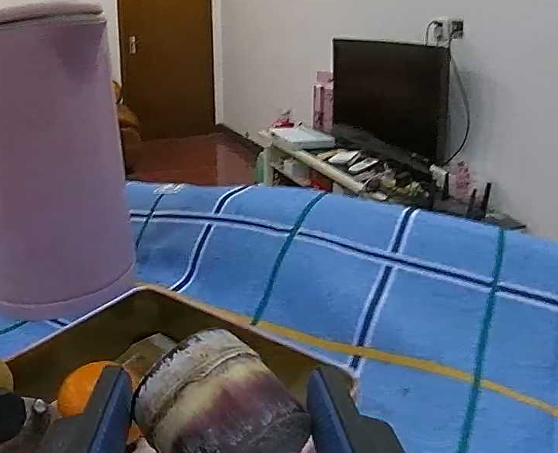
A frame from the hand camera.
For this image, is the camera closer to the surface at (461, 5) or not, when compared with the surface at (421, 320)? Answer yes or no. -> no
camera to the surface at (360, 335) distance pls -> 0.29m
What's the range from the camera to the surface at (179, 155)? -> 3.74m
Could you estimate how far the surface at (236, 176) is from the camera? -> 3.25m
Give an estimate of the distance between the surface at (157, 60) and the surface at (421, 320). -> 4.25m
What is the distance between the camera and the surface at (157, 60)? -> 4.05m
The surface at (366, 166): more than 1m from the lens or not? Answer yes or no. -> yes
